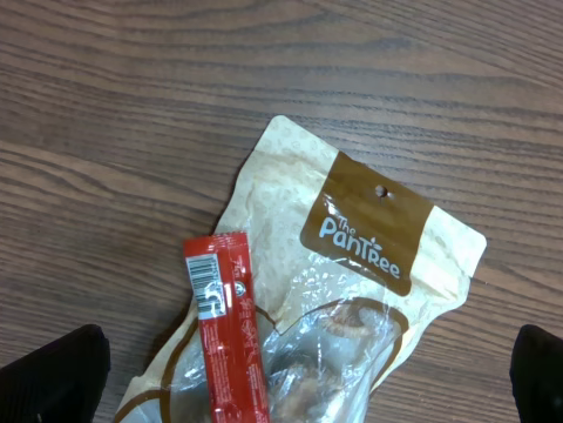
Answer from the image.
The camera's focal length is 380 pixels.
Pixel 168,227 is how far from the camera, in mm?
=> Somewhere near 221 millimeters.
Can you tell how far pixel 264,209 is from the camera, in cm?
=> 20.5 centimeters or so.
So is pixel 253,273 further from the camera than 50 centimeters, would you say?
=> No.
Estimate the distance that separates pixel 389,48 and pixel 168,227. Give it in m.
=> Around 0.170 meters, point to point.
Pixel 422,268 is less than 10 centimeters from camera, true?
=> No.
